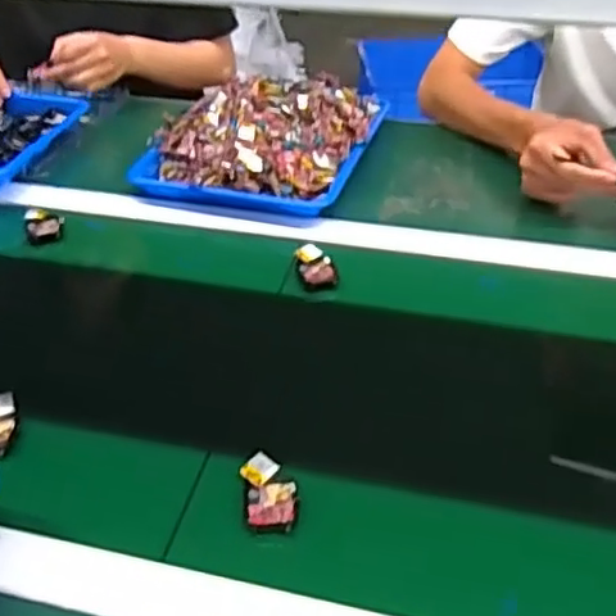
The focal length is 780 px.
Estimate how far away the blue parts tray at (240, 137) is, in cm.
97.5
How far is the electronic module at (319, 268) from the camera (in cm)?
76.9
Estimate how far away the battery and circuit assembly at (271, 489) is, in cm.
54.1
